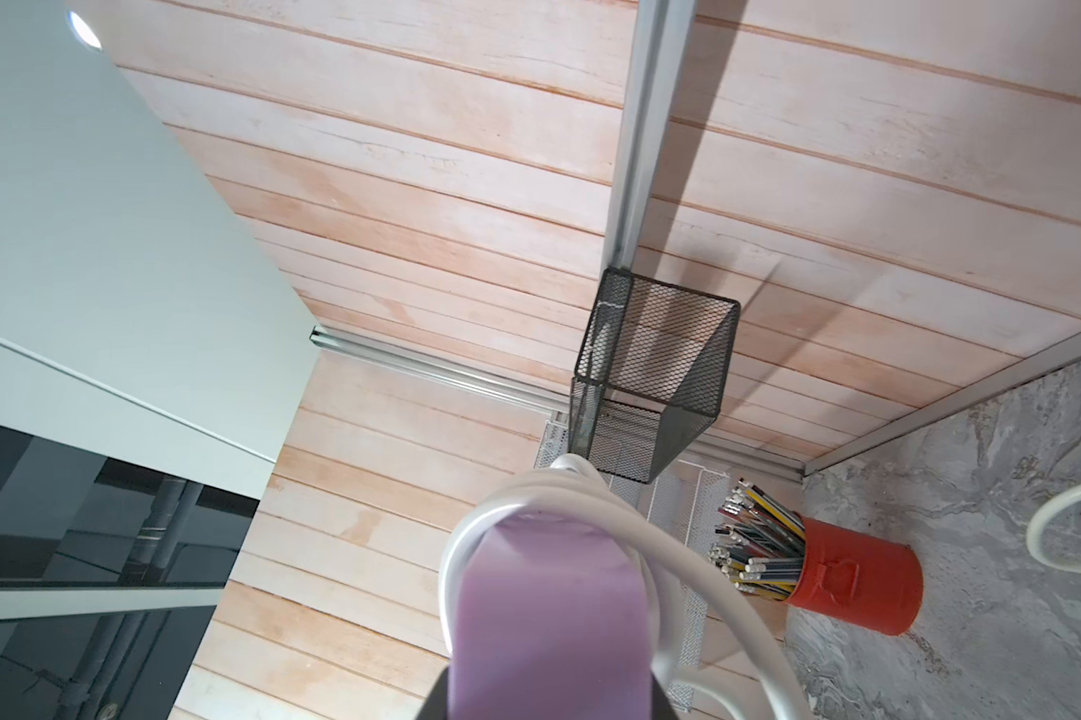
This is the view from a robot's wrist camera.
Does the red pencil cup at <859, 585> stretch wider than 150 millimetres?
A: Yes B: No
B
